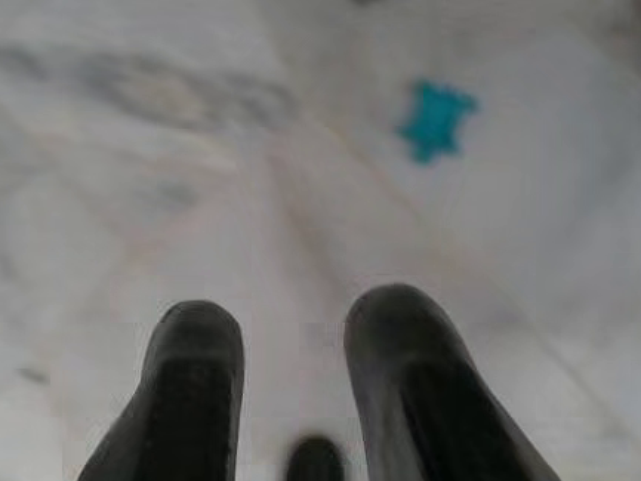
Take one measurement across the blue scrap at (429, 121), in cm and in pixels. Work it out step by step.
Real size: about 6.5 cm
Endpoints: (408, 112), (459, 135)
Size in pixels = sqrt((459 - 408)^2 + (135 - 112)^2) = 56 px
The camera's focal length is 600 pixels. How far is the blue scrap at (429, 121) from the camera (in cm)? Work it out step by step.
Distance from the camera = focal length * real size / size in pixels = 600 * 6.5 / 56 = 69.6 cm
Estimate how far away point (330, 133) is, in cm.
66.9
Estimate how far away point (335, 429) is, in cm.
64.1
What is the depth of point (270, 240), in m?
0.66
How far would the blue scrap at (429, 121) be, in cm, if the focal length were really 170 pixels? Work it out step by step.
Distance from the camera = focal length * real size / size in pixels = 170 * 6.5 / 56 = 19.7 cm
